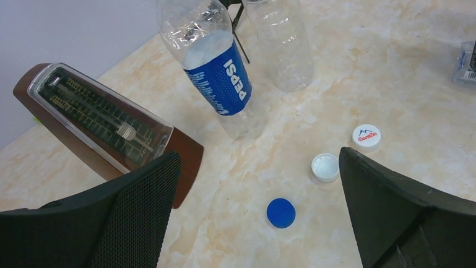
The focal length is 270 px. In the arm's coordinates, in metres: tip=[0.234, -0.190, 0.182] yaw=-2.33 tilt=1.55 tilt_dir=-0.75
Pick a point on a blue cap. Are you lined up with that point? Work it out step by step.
Blue cap: pixel (280, 209)
Spot straight below the gripper: (311, 237)
Gap right in the image ≈ -0.029 m
Gap up in the image ≈ 0.028 m
Image right, in the arm's axes = (cos(yaw), sin(yaw)) = (cos(-2.33), sin(-2.33)) = (-0.688, -0.725)
Image up, in the arm's axes = (-sin(yaw), cos(yaw)) = (0.725, -0.688)
Move = gap right × image right + gap up × image up = -0.029 × (-0.688, -0.725) + 0.028 × (0.725, -0.688) = (0.040, 0.002) m
Goal = tip + move = (0.234, -0.190) + (0.040, 0.002) = (0.274, -0.188) m
Distance to move = √(0.040² + 0.002²) = 0.040 m
Lined up (within 0.02 m)? 0.040 ≥ 0.02, so no
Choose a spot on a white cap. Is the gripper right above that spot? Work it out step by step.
White cap: pixel (366, 134)
Spot straight below the gripper: (311, 237)
Gap right in the image ≈ 0.078 m
Gap up in the image ≈ 0.101 m
Image right, in the arm's axes = (cos(yaw), sin(yaw)) = (cos(-2.33), sin(-2.33)) = (-0.688, -0.725)
Image up, in the arm's axes = (-sin(yaw), cos(yaw)) = (0.725, -0.688)
Move = gap right × image right + gap up × image up = 0.078 × (-0.688, -0.725) + 0.101 × (0.725, -0.688) = (0.020, -0.126) m
Goal = tip + move = (0.234, -0.190) + (0.020, -0.126) = (0.254, -0.316) m
Distance to move = √(0.020² + (-0.126)²) = 0.128 m
Lined up (within 0.02 m)? 0.128 ≥ 0.02, so no
